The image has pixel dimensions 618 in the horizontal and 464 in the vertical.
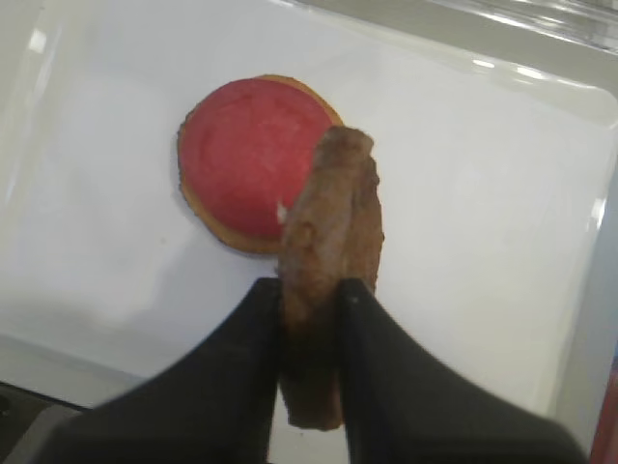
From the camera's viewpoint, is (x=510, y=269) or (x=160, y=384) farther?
(x=510, y=269)

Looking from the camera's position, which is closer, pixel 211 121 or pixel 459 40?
pixel 211 121

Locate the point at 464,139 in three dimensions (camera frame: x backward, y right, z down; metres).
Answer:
(-0.270, 0.087, -0.044)

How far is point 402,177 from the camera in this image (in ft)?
0.877

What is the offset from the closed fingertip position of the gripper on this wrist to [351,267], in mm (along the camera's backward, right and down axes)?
(-1, 11, -12)

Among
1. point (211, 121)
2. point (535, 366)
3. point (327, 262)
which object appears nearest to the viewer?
point (327, 262)

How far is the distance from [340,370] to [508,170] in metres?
0.199

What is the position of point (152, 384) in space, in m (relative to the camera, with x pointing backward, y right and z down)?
(-0.069, -0.023, 0.024)

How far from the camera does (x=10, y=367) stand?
24.9cm

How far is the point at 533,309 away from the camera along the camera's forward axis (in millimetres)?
263

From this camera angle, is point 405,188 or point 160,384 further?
point 405,188

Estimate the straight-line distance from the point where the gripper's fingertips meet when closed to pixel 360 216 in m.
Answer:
0.030

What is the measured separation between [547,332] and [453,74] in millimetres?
153

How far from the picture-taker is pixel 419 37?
274 millimetres

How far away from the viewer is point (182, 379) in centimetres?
7.1

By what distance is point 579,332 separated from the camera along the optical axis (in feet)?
0.857

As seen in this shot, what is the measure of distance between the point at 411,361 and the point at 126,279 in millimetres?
217

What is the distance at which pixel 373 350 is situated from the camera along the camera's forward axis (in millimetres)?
82

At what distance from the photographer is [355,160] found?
12.7cm

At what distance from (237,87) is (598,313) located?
0.741 feet

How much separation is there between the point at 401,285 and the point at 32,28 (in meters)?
0.253

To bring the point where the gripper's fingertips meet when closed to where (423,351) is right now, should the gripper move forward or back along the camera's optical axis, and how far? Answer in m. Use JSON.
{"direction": "back", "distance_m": 0.041}

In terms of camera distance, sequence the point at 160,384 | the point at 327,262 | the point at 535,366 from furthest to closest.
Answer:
the point at 535,366, the point at 327,262, the point at 160,384

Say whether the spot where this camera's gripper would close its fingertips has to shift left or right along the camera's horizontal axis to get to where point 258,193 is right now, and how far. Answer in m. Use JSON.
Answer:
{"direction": "left", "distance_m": 0.027}

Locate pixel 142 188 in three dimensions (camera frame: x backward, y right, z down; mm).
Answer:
(-264, -94, -16)

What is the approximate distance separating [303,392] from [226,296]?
0.150 meters

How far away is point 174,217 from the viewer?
263 millimetres
